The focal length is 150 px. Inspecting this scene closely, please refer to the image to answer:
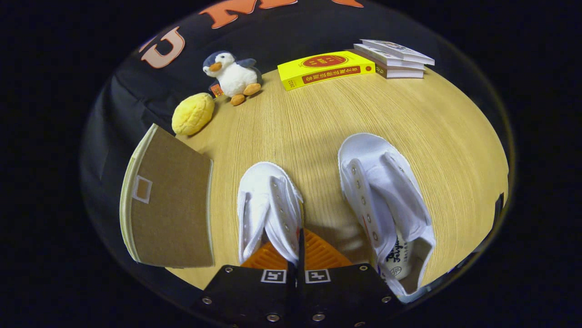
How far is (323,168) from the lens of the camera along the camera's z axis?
218mm

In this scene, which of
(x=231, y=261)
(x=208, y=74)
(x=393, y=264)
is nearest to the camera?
(x=393, y=264)

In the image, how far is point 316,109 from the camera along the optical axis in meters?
0.276

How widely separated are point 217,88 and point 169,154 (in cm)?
31.1

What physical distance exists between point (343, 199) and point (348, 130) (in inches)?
5.13

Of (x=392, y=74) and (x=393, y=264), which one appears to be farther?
(x=392, y=74)

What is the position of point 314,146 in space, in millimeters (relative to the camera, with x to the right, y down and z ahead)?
(31, -44, 240)

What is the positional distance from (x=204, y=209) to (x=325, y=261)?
0.817ft

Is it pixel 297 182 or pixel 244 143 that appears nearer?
pixel 297 182

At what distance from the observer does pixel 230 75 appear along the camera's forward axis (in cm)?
31.1

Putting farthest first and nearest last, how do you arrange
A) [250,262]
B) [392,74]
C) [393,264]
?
1. [392,74]
2. [393,264]
3. [250,262]

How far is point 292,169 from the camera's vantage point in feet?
0.770

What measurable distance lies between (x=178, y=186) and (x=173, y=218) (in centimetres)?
6.4

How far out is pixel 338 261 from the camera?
8.1 centimetres

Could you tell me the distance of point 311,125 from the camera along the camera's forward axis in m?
0.261

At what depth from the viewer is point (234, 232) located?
0.217 metres

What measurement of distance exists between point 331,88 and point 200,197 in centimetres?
38.8

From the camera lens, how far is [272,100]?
1.114 feet

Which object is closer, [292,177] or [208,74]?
[292,177]

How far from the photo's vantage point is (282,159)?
250 mm

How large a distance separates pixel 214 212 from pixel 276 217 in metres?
0.198

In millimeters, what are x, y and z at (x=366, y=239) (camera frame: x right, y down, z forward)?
(89, 100, 152)

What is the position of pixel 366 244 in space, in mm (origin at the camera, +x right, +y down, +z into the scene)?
(88, 107, 150)
